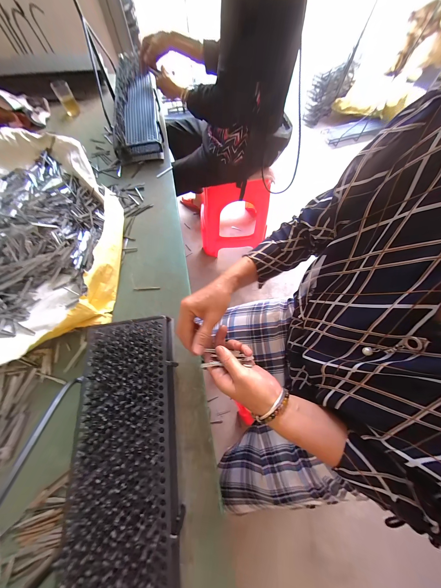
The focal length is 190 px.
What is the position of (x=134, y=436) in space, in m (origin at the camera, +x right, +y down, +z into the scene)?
(-0.126, 0.209, 0.274)

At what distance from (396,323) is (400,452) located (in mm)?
131

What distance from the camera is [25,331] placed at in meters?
0.411

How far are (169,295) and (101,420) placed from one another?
255mm

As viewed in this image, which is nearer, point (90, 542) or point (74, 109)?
point (90, 542)

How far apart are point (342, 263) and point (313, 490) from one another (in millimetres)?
411

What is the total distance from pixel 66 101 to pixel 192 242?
0.790 m

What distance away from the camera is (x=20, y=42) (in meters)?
1.067

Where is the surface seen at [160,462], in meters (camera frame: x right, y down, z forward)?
(-0.087, 0.244, 0.271)

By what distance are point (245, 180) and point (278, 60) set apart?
33.6cm

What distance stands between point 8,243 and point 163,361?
0.481 meters

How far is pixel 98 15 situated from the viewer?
1263 mm

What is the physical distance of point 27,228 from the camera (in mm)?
459

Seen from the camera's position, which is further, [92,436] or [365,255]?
[92,436]

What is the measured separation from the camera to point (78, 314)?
365mm

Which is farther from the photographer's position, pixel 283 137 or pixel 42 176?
pixel 283 137

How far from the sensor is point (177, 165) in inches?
30.55

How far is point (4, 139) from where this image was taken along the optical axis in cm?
61.2

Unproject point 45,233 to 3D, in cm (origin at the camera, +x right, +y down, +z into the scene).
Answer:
(-44.6, -15.4, 47.8)

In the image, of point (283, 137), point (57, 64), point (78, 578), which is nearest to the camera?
point (78, 578)

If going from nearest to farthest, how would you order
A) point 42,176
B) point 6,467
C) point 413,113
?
1. point 413,113
2. point 6,467
3. point 42,176

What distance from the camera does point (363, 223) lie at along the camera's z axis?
8.87 inches

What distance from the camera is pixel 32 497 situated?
30.8 centimetres
